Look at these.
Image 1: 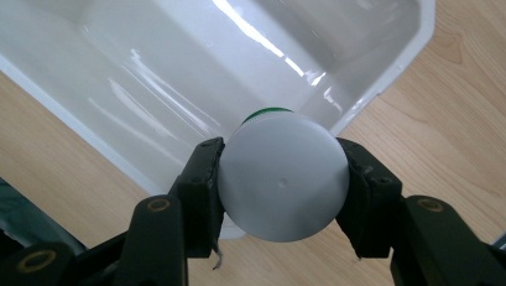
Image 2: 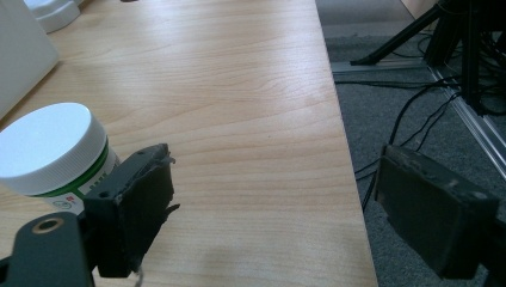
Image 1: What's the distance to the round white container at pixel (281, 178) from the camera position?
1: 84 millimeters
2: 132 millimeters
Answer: 1
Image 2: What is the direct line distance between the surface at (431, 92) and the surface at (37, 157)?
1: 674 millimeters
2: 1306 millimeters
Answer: 2
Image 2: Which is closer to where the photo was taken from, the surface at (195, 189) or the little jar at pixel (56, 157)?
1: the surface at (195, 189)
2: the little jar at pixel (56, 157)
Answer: 2
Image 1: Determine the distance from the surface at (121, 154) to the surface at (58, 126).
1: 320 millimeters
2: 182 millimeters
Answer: 2
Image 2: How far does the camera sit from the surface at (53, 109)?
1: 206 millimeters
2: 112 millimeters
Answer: 2
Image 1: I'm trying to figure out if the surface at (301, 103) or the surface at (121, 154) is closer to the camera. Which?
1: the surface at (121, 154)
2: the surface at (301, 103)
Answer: 1
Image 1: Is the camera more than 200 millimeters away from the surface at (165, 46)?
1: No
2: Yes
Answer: 2
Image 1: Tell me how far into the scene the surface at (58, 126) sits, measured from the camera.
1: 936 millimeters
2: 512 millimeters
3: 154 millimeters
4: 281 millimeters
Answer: 4
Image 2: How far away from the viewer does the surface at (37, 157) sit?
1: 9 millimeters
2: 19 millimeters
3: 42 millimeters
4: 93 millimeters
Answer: 4
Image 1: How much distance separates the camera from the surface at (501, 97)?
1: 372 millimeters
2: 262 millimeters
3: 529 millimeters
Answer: 2
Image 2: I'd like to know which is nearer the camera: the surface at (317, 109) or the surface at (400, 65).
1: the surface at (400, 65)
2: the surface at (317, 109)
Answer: 2
